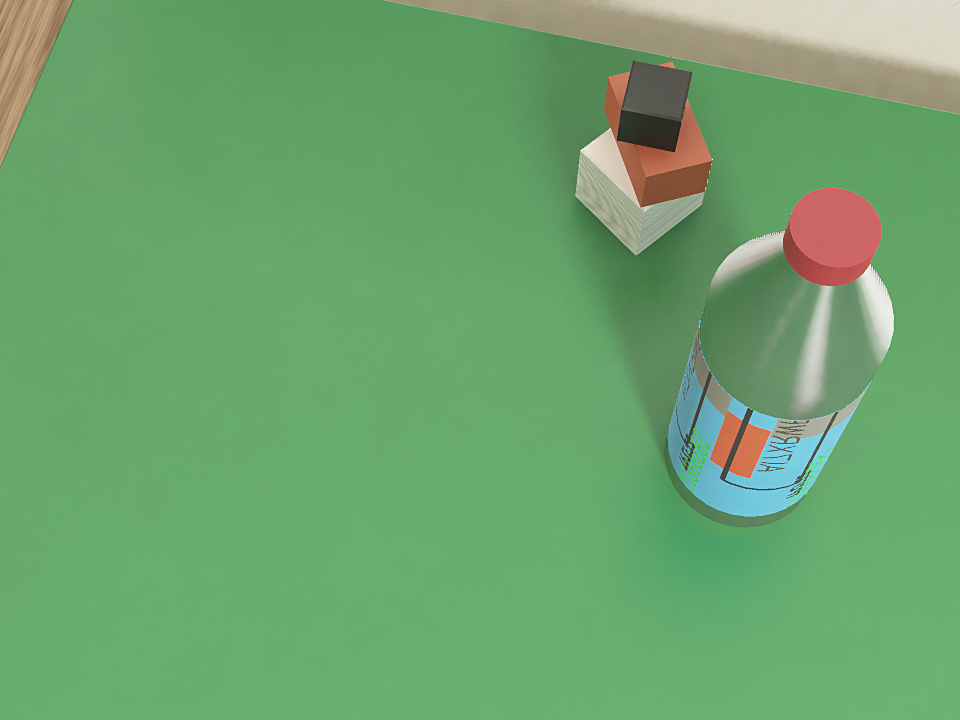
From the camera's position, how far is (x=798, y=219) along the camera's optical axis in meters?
0.51

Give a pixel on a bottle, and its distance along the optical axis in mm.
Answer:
[780, 362], 543 mm

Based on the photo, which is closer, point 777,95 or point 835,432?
point 835,432

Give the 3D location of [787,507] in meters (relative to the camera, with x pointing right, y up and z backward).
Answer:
(0.132, -0.064, -0.668)

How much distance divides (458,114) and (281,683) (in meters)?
0.29

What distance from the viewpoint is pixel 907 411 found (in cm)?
70.4

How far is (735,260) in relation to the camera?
0.56 m

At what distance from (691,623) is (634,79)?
23.4 cm

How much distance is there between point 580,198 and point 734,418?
19.6 centimetres

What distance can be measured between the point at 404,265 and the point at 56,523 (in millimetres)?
198

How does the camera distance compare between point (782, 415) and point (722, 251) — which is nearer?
point (782, 415)

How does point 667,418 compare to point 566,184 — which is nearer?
point 667,418

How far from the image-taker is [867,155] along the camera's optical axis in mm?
761

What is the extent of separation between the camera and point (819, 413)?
1.855 feet

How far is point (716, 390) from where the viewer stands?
0.58 meters

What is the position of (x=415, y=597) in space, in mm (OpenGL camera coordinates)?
(-28, -102, -668)

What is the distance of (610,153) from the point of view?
2.331 ft

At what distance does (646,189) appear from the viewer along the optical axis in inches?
26.96
